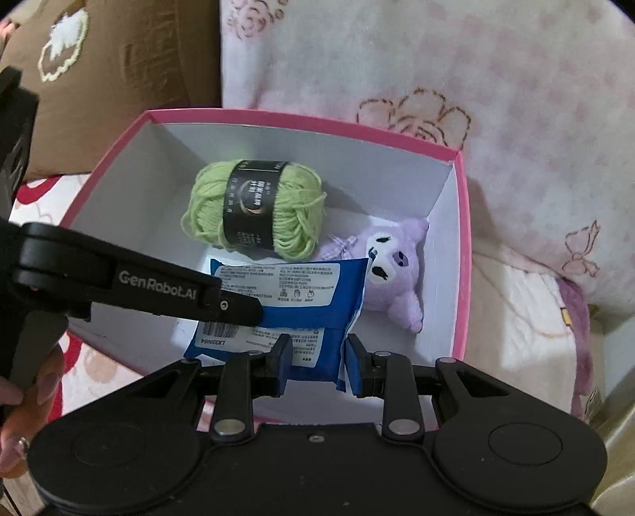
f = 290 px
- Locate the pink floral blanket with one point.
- (x=476, y=79)
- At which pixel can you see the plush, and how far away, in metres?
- (x=391, y=270), 0.22 m
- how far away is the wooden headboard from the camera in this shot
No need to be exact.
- I can't spot any wooden headboard.
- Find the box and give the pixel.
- (x=462, y=246)
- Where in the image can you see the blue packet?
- (x=302, y=294)
